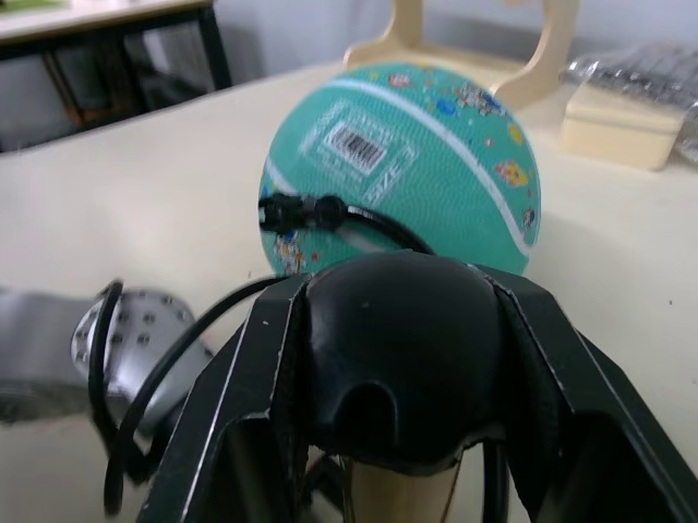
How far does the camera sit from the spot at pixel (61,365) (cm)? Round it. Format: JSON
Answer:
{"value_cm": 21}
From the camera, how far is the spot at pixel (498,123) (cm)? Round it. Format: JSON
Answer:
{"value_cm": 24}
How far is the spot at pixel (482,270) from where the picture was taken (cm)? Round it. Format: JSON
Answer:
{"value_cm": 9}
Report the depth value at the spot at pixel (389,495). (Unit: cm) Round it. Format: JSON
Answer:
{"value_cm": 7}
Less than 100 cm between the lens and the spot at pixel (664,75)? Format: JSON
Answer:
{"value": true}
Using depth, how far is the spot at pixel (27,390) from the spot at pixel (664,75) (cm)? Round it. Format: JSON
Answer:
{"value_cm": 64}
